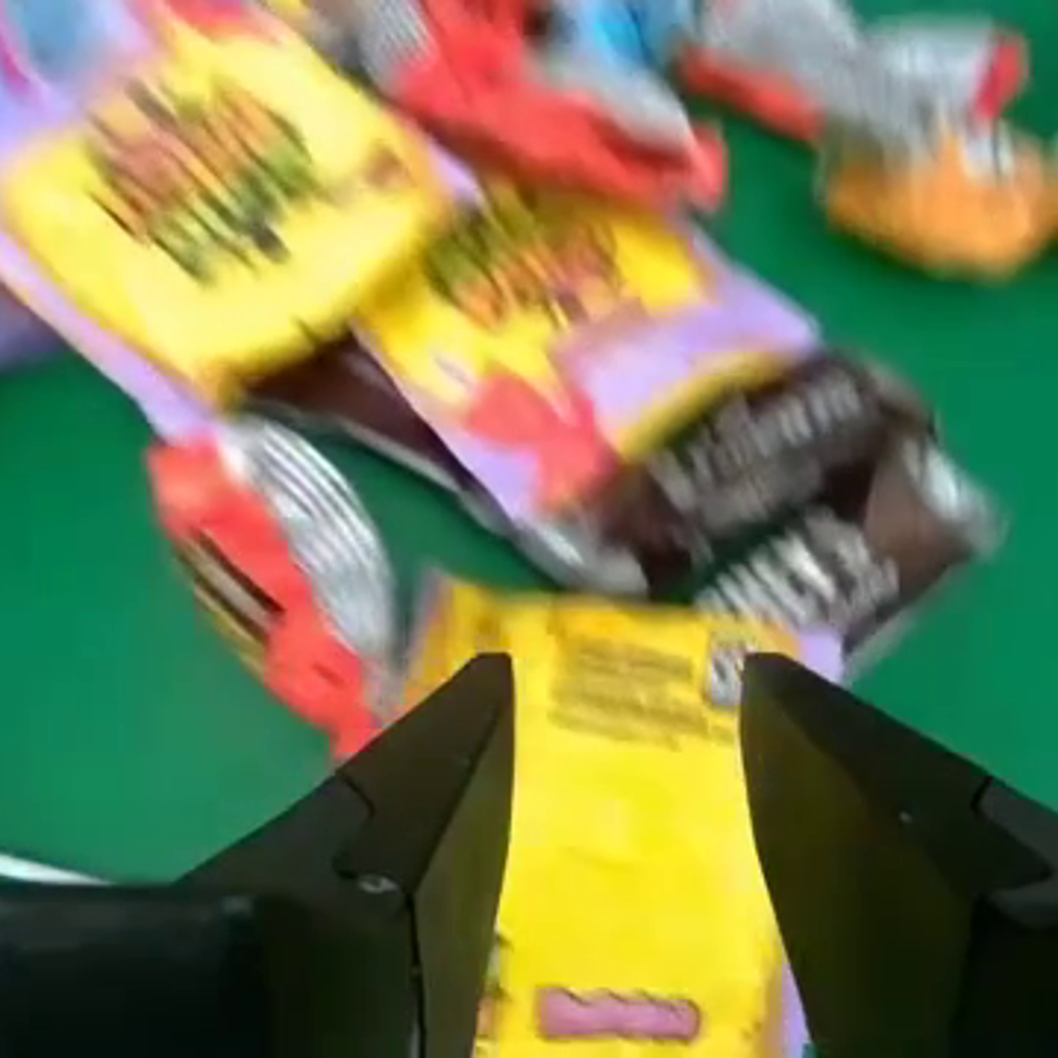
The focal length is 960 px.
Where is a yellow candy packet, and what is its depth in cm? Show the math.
Position in the image: (227, 204)
Opposite edges: (96, 323), (342, 78)
Size in pixels = sqrt((342 - 96)^2 + (323 - 78)^2) = 347 px
True size ≈ 6.8 cm
Depth = focal length * true size / size in pixels = 960 * 6.8 / 347 = 18.8 cm
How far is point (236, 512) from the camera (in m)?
0.164
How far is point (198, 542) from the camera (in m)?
0.166
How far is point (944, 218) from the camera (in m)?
0.190
